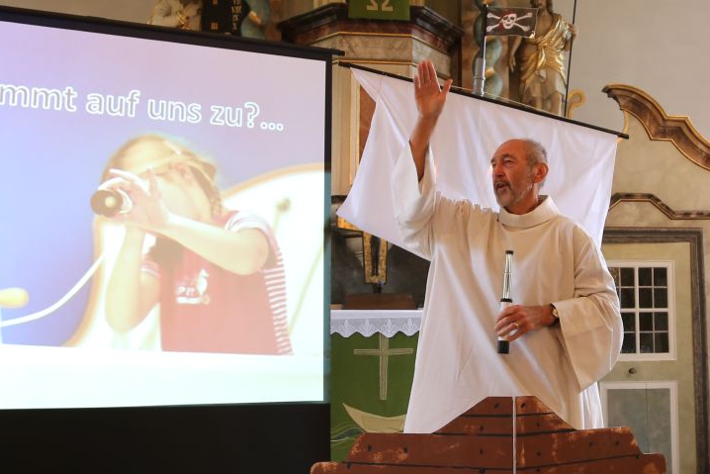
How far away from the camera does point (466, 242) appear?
12.8 feet

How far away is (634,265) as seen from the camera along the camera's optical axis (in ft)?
28.2

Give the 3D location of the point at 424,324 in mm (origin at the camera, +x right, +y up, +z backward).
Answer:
(258, -315, -3905)

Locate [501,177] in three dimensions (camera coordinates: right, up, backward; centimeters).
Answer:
(52, 21, -377)

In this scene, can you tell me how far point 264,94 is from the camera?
190 inches

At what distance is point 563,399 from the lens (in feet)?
12.1

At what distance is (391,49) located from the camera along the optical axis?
26.7 ft

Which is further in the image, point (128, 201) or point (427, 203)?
point (128, 201)

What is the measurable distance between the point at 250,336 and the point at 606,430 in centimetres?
180

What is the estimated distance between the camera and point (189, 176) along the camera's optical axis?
4.63 m

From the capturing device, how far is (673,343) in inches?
337

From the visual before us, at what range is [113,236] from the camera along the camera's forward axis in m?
4.49

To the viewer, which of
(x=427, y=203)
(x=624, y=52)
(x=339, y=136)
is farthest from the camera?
(x=624, y=52)

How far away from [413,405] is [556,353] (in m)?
0.54

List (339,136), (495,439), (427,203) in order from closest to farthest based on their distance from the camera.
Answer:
1. (495,439)
2. (427,203)
3. (339,136)

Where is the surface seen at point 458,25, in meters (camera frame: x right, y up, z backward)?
(0.93, 1.90, -9.50)

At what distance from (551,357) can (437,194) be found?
0.71 m

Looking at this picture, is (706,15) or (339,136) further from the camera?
(706,15)

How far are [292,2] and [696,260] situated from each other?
419 cm

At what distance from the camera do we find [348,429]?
706cm

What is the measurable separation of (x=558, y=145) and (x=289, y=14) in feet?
16.3

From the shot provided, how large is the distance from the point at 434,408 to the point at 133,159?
1.69 metres

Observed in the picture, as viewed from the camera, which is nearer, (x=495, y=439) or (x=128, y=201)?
(x=495, y=439)
